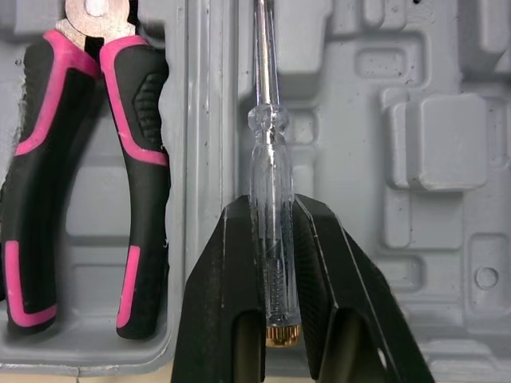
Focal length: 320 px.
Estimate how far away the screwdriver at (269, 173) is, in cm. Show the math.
Actual size ≈ 1.3 cm
Endpoints: (251, 174), (291, 172)
Apparent size = sqrt((291 - 251)^2 + (174 - 172)^2) = 40 px
Depth = focal length * actual size / apparent size = 320 * 1.3 / 40 = 10.4 cm
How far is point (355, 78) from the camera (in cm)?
11.1
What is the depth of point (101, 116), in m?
0.116
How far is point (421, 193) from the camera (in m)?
0.108
